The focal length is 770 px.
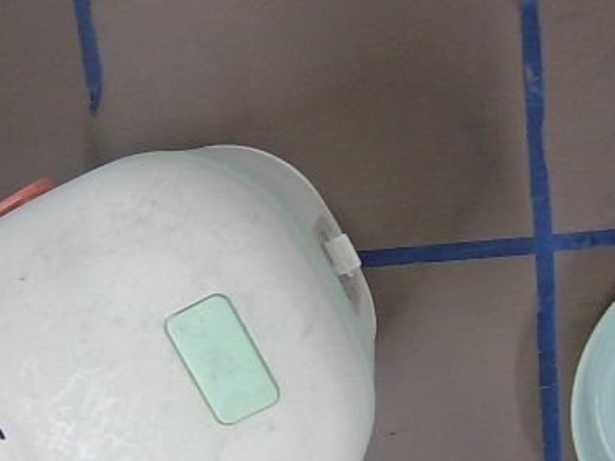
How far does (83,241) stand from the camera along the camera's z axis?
27.3cm

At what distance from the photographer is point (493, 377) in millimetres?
449

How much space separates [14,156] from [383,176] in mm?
221

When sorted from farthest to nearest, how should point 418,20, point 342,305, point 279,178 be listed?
point 418,20 → point 279,178 → point 342,305

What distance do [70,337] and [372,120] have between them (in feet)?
0.731

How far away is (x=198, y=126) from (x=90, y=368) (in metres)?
0.203

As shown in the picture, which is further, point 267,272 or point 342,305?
point 342,305

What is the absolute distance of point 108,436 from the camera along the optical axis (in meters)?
0.280

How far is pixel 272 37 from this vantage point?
1.420 feet

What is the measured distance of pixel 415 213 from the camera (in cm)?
43.8

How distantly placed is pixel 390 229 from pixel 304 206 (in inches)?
4.14

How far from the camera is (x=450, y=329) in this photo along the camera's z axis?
44.7 centimetres

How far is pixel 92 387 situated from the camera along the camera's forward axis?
277 millimetres

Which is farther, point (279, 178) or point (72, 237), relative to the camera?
point (279, 178)

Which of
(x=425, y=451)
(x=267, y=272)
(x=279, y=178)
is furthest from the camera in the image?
(x=425, y=451)

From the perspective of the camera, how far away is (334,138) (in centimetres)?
43.7

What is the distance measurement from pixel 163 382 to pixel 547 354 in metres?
0.257

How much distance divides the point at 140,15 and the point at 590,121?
0.840 ft

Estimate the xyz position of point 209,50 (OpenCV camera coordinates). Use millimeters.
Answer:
(-55, -101, 438)

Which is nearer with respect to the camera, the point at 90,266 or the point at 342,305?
the point at 90,266

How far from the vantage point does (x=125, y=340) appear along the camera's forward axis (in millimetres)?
273

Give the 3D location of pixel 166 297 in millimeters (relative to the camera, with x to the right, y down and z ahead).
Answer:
(-50, 24, 270)

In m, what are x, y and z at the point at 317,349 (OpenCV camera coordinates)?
(0.004, 0.043, 0.273)
